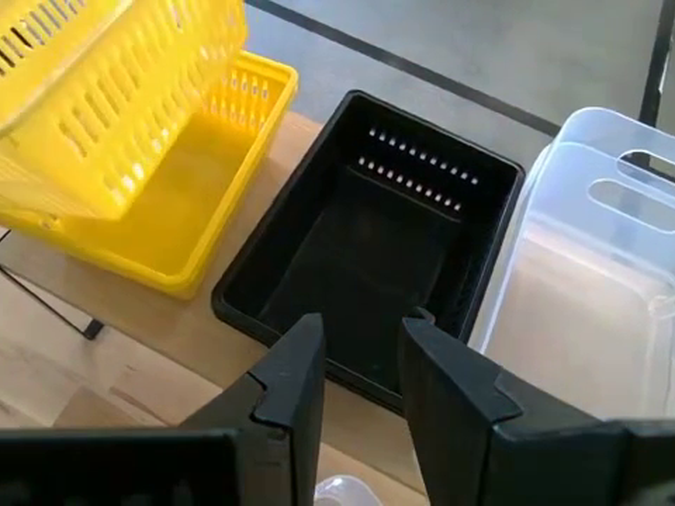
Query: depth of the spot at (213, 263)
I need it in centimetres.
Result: 28.1cm
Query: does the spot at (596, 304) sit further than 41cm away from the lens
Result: nope
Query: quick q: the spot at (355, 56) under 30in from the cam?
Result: nope
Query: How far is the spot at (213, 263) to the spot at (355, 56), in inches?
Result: 69.3in
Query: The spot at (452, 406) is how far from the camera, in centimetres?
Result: 7.4cm
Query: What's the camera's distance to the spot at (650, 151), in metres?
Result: 0.246m
